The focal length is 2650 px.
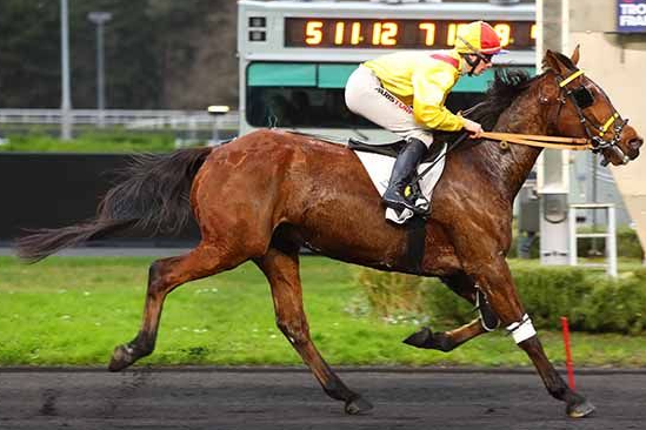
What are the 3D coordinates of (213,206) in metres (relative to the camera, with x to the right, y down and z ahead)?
(-0.61, -0.05, 14.79)

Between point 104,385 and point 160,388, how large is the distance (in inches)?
14.8

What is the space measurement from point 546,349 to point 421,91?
178 inches

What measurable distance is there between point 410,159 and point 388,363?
376cm

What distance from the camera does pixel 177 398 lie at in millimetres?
15416

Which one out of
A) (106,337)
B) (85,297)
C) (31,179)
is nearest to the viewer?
(106,337)

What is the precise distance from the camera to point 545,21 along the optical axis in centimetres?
2089

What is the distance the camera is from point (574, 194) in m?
33.8

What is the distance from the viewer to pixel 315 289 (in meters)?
25.5

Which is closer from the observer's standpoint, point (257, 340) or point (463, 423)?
point (463, 423)

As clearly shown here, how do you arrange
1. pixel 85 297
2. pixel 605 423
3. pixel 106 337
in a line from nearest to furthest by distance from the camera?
pixel 605 423, pixel 106 337, pixel 85 297

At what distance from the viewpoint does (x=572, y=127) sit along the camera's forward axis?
1537cm

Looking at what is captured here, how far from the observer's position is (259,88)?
33.8 metres

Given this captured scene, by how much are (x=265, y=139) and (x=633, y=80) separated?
23.1 feet

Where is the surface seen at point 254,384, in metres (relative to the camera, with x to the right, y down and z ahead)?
(-0.42, 1.06, 16.46)

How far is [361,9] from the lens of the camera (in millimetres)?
33804

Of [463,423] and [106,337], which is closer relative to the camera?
[463,423]

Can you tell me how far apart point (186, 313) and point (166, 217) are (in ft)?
19.5

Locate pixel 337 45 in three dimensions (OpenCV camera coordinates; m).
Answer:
(0.18, -2.17, 33.81)

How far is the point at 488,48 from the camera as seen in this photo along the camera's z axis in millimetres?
14912

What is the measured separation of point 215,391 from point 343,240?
1578 mm

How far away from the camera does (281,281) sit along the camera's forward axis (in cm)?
1546

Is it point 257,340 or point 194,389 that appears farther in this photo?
point 257,340
